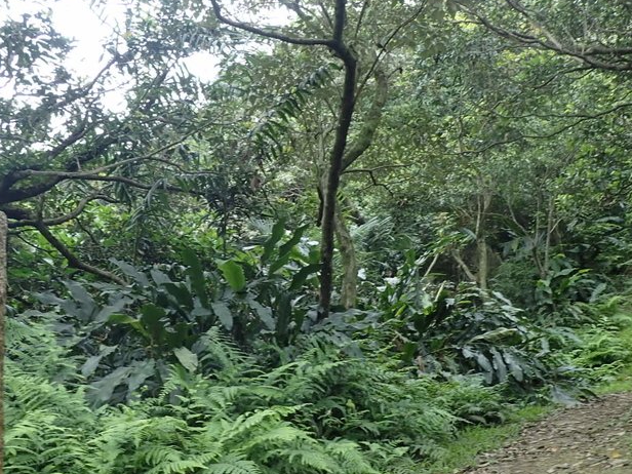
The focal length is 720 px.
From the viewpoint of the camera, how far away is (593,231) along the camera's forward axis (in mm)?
18354

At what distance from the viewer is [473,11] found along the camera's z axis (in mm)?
8562

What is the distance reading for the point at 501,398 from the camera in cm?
924

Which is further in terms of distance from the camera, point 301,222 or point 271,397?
point 301,222

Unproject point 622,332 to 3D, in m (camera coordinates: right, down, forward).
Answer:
(5.72, 1.82, 13.62)

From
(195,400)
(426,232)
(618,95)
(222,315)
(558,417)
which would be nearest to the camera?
(195,400)

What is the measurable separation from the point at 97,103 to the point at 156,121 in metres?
0.69

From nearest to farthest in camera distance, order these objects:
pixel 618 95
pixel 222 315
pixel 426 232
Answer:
pixel 222 315
pixel 618 95
pixel 426 232

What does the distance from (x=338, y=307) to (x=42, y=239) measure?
14.6 feet

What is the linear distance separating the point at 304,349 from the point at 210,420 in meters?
2.44

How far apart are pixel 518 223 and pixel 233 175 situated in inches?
455

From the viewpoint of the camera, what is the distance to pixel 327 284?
28.4ft

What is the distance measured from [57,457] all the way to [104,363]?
113 inches

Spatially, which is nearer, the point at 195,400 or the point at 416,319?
the point at 195,400

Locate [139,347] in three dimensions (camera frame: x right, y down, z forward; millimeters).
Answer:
(-1914, 1190, 7570)

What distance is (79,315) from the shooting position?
7895 mm

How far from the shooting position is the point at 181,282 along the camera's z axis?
7914 mm

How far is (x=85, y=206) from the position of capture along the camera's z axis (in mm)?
9338

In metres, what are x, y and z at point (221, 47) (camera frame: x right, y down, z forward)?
(-1.10, -2.17, 8.42)

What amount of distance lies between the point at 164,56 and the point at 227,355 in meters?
3.52

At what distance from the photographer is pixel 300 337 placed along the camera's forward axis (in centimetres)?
803

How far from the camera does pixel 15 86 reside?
799 cm

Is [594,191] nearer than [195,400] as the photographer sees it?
No
